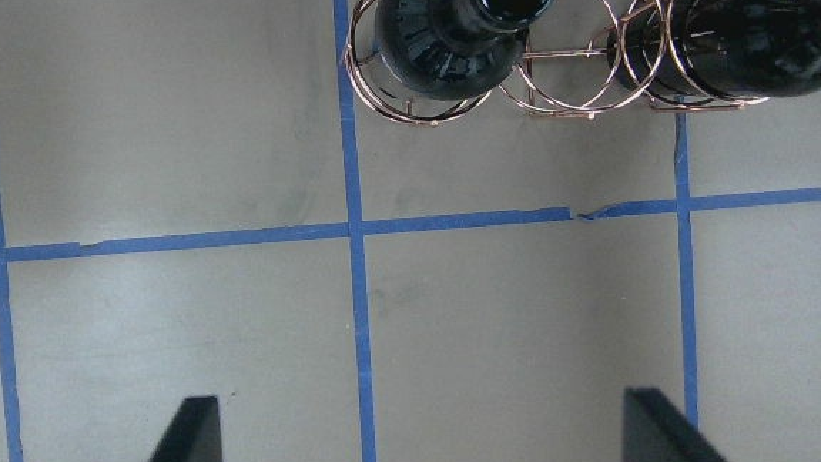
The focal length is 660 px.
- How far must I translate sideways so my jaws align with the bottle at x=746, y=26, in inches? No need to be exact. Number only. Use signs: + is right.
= +6
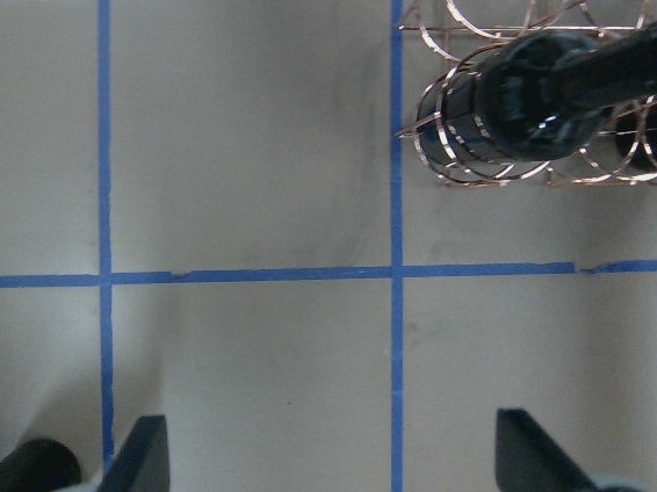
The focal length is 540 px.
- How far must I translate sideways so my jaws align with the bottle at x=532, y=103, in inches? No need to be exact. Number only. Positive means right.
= +4
